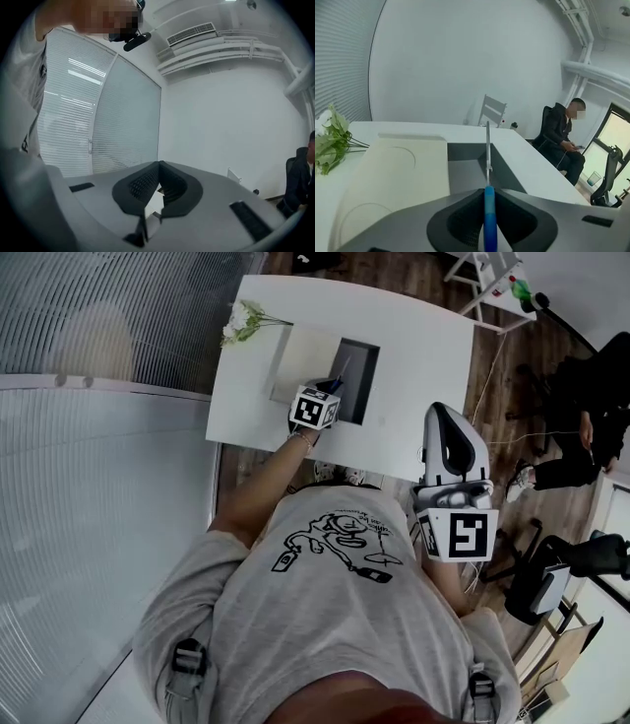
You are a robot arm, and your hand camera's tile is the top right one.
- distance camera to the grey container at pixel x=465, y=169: 224 mm.
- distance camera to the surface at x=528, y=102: 1685 mm.
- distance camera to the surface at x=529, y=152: 396 mm.
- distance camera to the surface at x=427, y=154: 168 mm.
